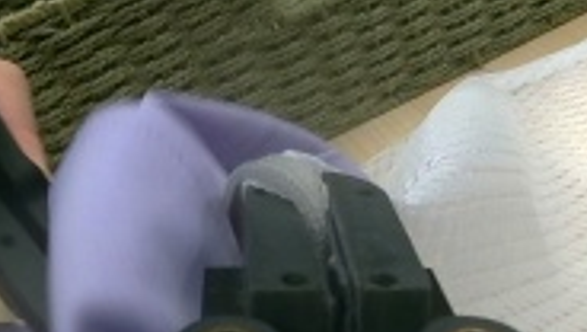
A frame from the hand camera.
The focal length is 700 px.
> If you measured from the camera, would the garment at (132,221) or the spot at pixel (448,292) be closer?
the garment at (132,221)
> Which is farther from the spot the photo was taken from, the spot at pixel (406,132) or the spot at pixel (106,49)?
the spot at pixel (406,132)
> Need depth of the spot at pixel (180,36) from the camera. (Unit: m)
0.312 m
